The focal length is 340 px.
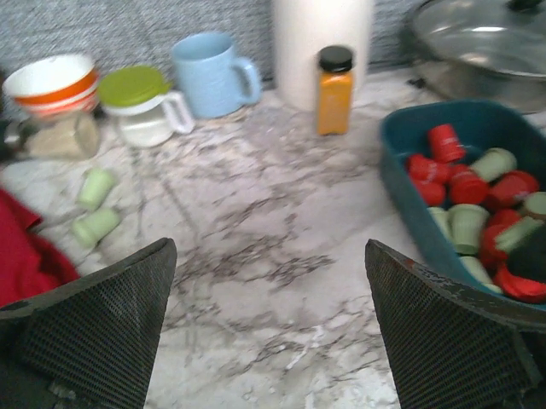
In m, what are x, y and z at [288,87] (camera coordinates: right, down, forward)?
(0.023, -0.167, 0.470)

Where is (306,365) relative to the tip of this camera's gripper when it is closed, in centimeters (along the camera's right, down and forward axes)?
(3.5, 11.5, 12.8)

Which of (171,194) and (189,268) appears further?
(171,194)

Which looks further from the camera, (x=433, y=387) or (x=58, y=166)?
(x=58, y=166)

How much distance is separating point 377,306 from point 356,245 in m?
0.218

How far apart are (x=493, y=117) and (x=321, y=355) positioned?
1.091ft

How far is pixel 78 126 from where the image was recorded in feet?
1.390

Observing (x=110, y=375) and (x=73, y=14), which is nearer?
(x=110, y=375)

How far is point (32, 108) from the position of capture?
436mm

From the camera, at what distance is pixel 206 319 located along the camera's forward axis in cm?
30.6

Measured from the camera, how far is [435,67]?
1.498ft

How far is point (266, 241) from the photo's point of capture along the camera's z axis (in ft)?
1.166

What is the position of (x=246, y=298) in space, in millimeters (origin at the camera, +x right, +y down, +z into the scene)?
(-24, 88, 317)

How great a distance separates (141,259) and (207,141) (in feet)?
1.203

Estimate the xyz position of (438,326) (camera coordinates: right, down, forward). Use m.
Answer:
(0.042, 0.030, 0.083)

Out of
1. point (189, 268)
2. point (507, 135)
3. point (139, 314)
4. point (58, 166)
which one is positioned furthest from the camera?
point (58, 166)

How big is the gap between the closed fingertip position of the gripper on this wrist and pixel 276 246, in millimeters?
203

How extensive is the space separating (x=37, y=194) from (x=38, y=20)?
249 millimetres

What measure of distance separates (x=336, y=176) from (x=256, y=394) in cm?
25.1

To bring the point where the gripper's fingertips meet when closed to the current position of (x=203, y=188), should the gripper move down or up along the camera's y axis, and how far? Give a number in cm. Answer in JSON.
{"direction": "up", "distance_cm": 3.9}

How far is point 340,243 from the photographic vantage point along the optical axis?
1.144ft

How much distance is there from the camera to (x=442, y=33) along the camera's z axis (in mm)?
536

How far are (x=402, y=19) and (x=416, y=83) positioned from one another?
0.133 metres

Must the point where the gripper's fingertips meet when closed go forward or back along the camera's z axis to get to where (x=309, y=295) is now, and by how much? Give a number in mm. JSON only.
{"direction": "forward", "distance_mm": 166}

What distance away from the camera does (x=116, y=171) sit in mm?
435

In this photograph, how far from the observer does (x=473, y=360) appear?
69mm

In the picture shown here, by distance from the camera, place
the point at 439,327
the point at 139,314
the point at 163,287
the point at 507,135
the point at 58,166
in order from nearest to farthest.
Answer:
the point at 439,327 → the point at 139,314 → the point at 163,287 → the point at 507,135 → the point at 58,166
